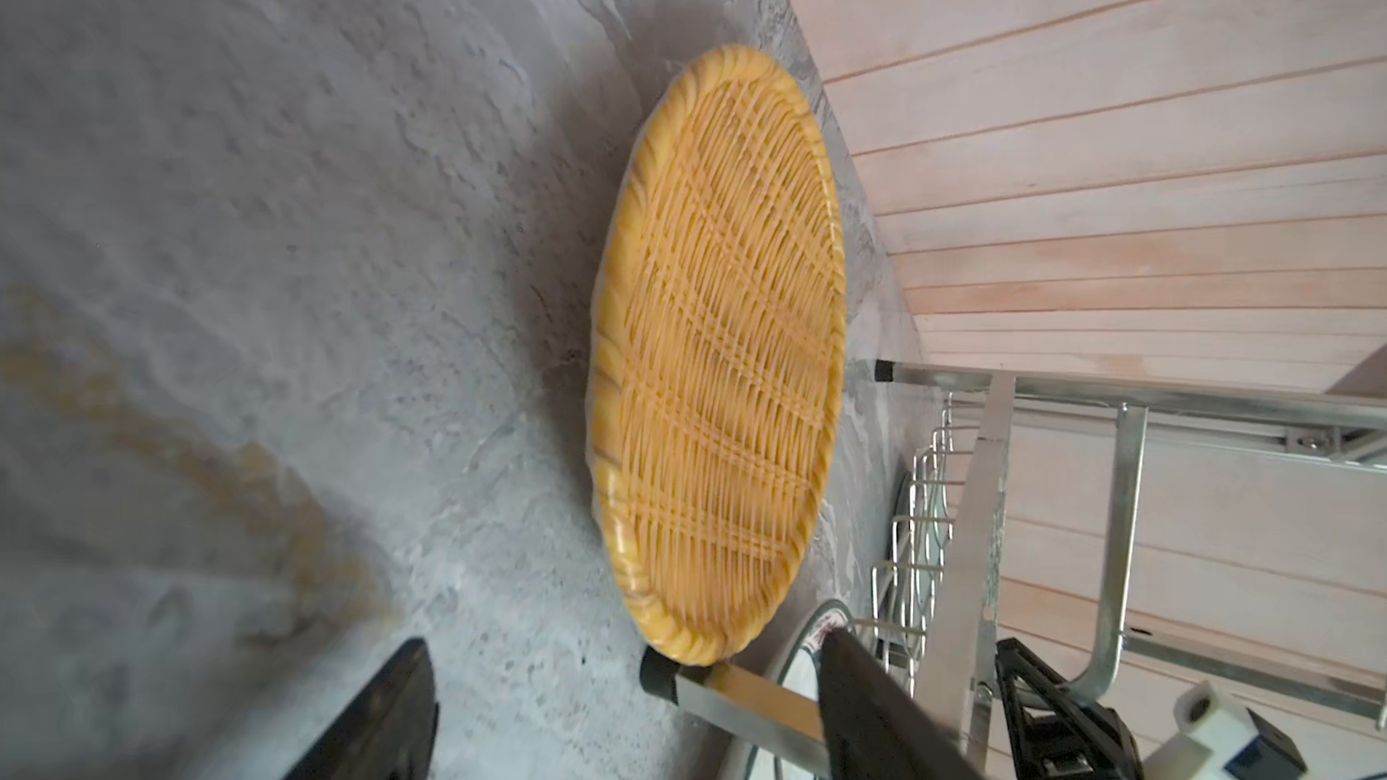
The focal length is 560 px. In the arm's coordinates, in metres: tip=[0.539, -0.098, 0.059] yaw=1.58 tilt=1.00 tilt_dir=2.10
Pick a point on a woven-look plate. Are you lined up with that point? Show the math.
Woven-look plate: at (722, 275)
Where the gripper would land if lowered straight down: (461, 597)
Offset right in the picture ≈ 0.089 m
Offset up in the picture ≈ 0.069 m
Picture right, in the arm's axes = (cos(yaw), sin(yaw)) = (cos(1.58), sin(1.58)) = (-0.009, 1.000)
Picture up, in the arm's axes = (-sin(yaw), cos(yaw)) = (-1.000, -0.009)
Move = offset right * picture right + offset up * picture up = 0.089 * (-0.009, 1.000) + 0.069 * (-1.000, -0.009) = (-0.070, 0.088) m
New position = tip + move = (0.539, -0.098) + (-0.070, 0.088) = (0.469, -0.010) m
Length of the move = sqrt((-0.070)^2 + 0.088^2) = 0.112 m
Lined up (within 0.02 m)? 0.112 >= 0.02, so no
